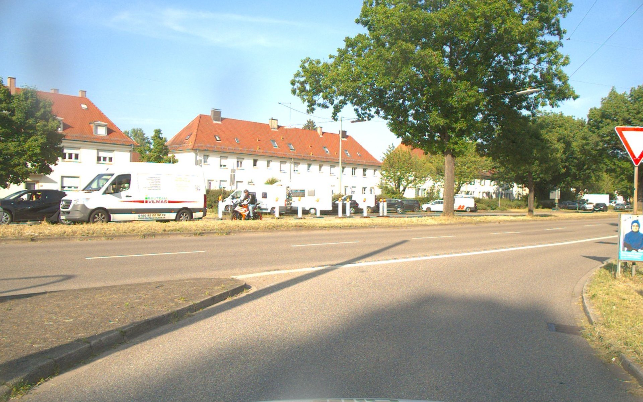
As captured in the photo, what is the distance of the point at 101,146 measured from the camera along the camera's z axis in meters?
57.0

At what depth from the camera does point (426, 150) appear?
30250 millimetres

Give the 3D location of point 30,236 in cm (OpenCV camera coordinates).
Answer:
(-795, 100, 1454)

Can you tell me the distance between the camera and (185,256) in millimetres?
13002

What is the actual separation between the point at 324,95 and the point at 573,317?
22.2m

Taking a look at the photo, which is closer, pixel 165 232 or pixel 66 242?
pixel 66 242

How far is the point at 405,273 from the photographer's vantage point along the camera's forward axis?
37.3 feet

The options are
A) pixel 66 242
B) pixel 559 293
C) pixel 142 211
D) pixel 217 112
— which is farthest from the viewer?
pixel 217 112

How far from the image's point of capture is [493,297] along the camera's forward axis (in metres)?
9.01

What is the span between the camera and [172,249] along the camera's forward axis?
14.3 m

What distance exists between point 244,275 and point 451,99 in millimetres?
22017

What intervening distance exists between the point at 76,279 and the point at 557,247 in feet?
51.5

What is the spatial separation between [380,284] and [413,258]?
442cm

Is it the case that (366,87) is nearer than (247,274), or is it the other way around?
(247,274)

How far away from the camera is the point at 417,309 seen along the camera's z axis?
7748 millimetres

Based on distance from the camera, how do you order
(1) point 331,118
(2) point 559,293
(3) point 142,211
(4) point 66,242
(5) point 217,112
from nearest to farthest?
(2) point 559,293, (4) point 66,242, (3) point 142,211, (1) point 331,118, (5) point 217,112

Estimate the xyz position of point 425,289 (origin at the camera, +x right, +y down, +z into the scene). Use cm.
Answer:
(174, 155, 955)

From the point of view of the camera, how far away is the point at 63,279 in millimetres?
9299

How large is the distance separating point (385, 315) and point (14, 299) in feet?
16.0

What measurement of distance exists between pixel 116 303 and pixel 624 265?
1158cm

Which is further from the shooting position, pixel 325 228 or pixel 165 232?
pixel 325 228

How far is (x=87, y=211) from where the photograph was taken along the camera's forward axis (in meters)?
20.5

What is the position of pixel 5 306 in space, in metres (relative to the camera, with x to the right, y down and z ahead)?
(-3.99, 1.29, 6.72)
